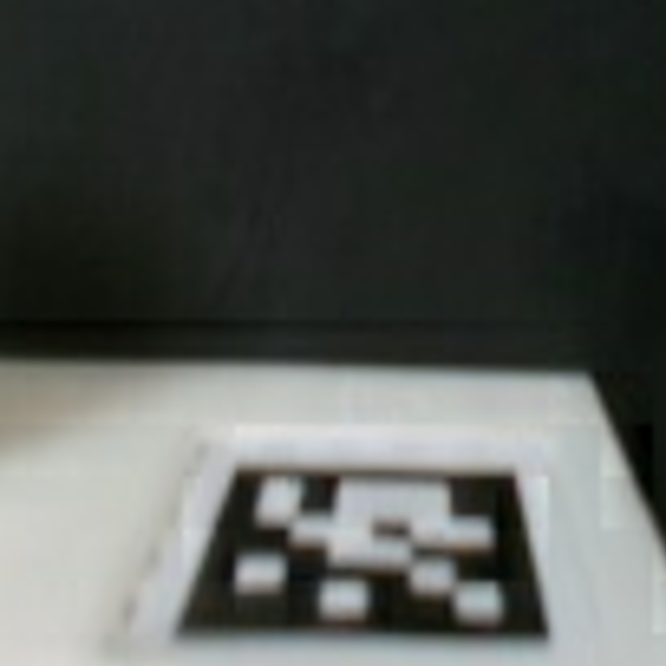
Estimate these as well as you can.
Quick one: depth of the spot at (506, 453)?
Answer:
Around 8 cm.
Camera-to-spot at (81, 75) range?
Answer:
Around 9 cm.
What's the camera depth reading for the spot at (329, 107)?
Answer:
Around 9 cm.
